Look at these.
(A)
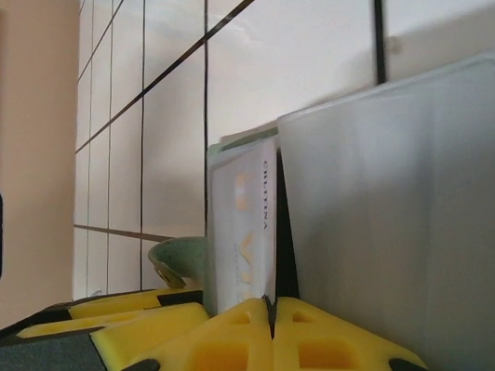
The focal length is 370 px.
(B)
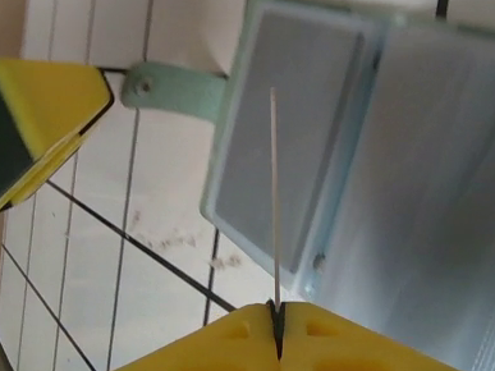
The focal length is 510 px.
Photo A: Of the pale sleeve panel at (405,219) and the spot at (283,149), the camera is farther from the spot at (283,149).
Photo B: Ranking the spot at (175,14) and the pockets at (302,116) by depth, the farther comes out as the spot at (175,14).
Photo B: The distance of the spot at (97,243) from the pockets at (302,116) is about 22.5 centimetres.
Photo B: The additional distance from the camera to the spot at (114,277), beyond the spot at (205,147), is 8.4 centimetres.
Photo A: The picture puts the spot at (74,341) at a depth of 11.3 centimetres.
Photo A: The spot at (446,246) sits 6.8 centimetres from the camera.
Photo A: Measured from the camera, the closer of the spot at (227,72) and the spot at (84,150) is the spot at (227,72).
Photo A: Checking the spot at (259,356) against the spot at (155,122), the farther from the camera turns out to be the spot at (155,122).
